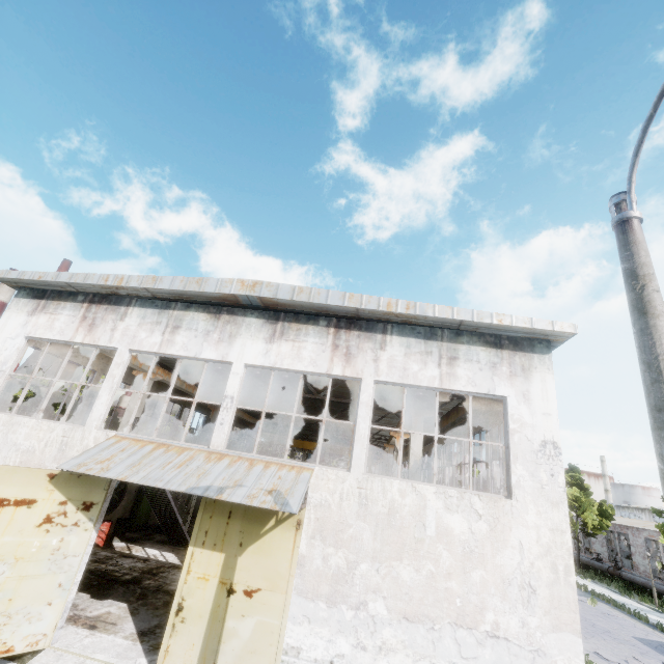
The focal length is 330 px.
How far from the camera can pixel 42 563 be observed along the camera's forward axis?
810 centimetres

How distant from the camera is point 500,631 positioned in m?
7.36

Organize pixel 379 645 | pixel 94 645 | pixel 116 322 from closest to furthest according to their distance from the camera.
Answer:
pixel 379 645 < pixel 94 645 < pixel 116 322

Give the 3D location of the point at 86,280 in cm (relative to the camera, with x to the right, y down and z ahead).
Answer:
(-857, -179, 1160)

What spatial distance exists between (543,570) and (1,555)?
41.0ft

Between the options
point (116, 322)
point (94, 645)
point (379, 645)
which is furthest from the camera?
point (116, 322)

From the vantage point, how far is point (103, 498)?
920cm

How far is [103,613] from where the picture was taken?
9945 mm

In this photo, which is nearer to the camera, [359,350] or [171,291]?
[359,350]

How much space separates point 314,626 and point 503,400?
24.2 ft

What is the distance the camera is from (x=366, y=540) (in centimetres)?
827

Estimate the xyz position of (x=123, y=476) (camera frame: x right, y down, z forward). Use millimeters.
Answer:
(-4978, 3464, 7945)

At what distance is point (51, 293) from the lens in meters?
12.3

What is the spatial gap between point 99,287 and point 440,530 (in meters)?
13.2

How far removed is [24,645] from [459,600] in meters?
10.1

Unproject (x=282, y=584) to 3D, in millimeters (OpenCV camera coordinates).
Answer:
(-1196, 6129, 8055)

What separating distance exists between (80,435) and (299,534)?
7.25 meters

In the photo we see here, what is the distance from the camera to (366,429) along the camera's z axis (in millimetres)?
9344

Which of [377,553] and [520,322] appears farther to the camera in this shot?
[520,322]

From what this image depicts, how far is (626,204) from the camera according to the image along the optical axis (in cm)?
398

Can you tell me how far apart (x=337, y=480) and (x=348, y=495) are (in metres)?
0.44

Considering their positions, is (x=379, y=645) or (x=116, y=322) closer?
(x=379, y=645)

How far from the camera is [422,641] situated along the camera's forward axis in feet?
24.3
